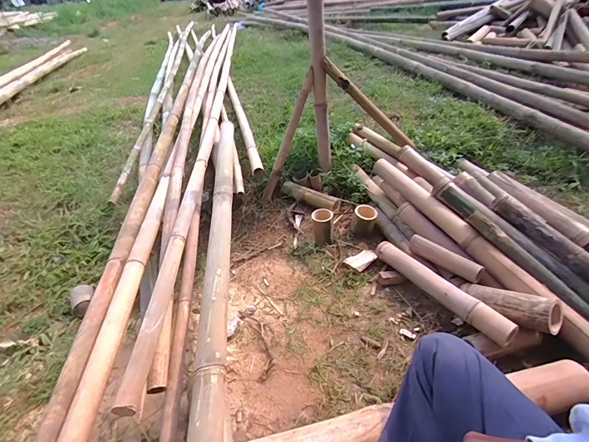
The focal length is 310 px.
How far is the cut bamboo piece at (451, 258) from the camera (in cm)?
96.2
